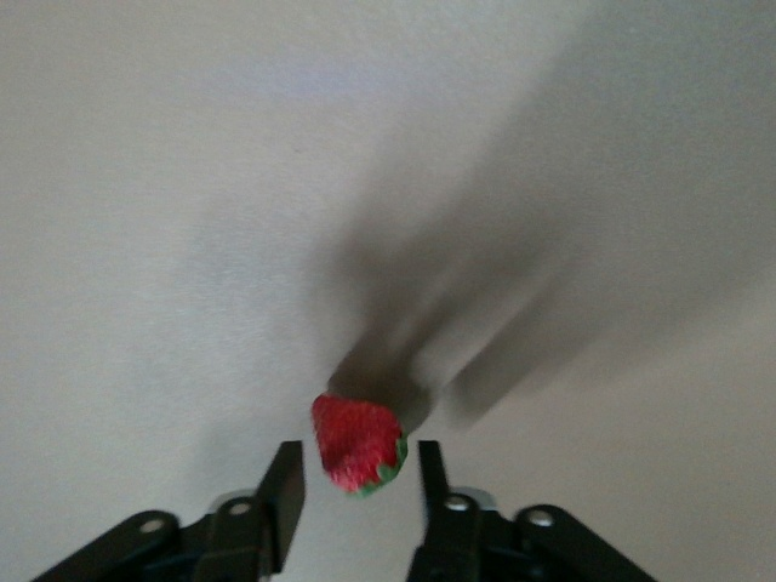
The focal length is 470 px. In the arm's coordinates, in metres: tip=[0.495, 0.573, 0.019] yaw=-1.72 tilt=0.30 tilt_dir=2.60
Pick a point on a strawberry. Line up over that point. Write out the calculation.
Strawberry: pixel (361, 443)
Spot straight below the gripper: (360, 463)
Error right in the picture ≈ 0.003 m
Error up in the picture ≈ 0.019 m
Picture right, in the arm's axes = (cos(yaw), sin(yaw)) = (cos(-1.72), sin(-1.72)) = (-0.149, -0.989)
Picture up, in the arm's axes = (-sin(yaw), cos(yaw)) = (0.989, -0.149)
Move = error right · picture right + error up · picture up = 0.003 · (-0.149, -0.989) + 0.019 · (0.989, -0.149) = (0.018, -0.006) m
New position = tip + move = (0.495, 0.573) + (0.018, -0.006) = (0.513, 0.567) m
Length of the move = √(0.018² + (-0.006)²) = 0.019 m
Lined up before the move (within 0.02 m)? 0.019 < 0.02, so yes
